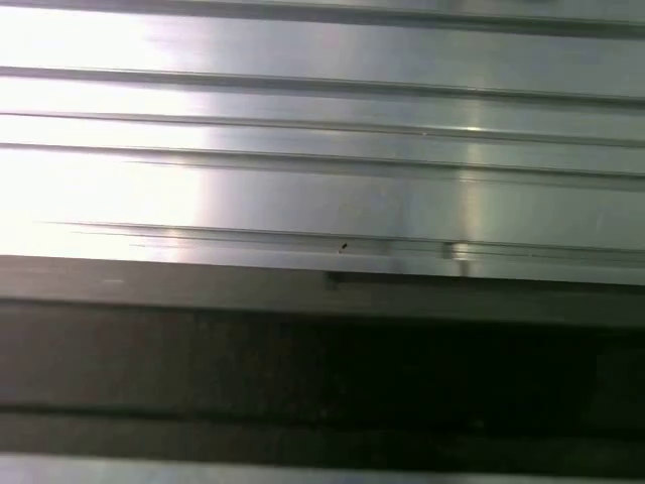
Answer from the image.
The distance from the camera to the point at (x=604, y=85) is 19.5 centimetres.
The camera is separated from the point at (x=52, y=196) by 20.4 centimetres.
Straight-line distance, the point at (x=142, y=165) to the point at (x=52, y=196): 5.0 centimetres.
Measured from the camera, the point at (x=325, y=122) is 20.0 centimetres away.
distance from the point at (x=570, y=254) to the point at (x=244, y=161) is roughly 17.9 centimetres
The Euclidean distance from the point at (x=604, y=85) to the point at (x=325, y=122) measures 13.9 centimetres.
